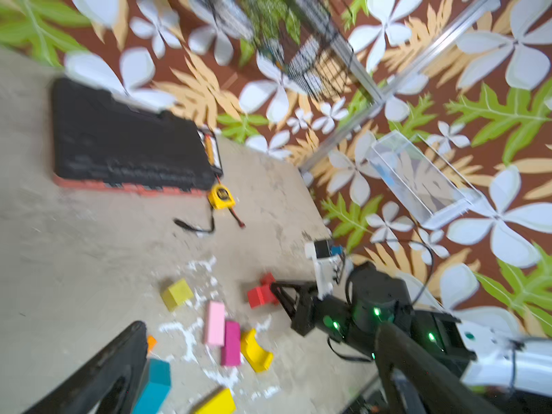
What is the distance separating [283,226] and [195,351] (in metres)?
0.404

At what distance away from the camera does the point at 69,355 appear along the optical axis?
0.819 feet

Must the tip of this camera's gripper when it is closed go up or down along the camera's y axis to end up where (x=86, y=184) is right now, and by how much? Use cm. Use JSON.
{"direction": "up", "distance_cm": 8.2}

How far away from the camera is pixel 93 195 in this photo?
354 millimetres

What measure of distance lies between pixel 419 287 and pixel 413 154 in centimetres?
39.7

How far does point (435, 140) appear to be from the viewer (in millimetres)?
753

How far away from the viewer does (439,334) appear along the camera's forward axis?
330mm

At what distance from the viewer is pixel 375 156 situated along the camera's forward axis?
2.420 ft

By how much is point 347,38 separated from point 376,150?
31.4cm

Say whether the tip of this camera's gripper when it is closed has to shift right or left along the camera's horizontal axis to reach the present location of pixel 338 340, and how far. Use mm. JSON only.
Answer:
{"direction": "right", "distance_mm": 104}

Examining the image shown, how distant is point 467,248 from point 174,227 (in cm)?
76.2

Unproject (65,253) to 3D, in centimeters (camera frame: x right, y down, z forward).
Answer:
(-28.1, 5.8, 29.2)

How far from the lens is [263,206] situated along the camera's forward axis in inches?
26.60

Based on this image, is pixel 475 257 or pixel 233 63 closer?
pixel 233 63

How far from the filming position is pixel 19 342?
22.8cm

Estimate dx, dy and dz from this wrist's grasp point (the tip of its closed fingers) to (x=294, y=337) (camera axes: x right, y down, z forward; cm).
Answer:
(4.4, 21.1, 40.9)

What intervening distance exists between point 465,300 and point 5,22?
3.831 feet

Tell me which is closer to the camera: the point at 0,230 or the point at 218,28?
the point at 0,230

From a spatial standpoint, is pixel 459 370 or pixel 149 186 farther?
pixel 149 186

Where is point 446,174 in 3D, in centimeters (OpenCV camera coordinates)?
(50.6, -9.2, 72.7)

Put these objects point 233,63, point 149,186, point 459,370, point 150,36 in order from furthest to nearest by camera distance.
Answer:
point 233,63 → point 150,36 → point 149,186 → point 459,370

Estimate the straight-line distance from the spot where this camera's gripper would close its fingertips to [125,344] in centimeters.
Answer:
4.8

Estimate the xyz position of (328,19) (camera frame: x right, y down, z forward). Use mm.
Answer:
(121, -411, 546)

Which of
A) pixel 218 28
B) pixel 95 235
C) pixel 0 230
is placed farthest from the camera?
pixel 218 28

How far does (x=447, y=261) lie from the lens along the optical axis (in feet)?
2.303

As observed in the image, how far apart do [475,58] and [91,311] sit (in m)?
1.065

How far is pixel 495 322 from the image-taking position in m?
0.625
